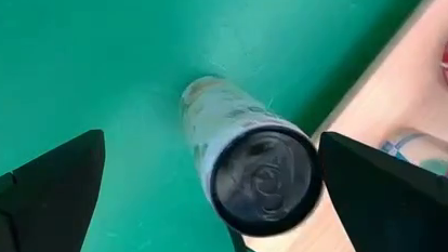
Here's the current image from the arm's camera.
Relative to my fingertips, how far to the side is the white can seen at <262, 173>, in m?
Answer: Probably 0.028 m to the right.
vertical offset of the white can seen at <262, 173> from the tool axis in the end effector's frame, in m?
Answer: The gripper should go 0.041 m down.
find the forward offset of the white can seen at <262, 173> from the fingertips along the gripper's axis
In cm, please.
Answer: About 4.5 cm.
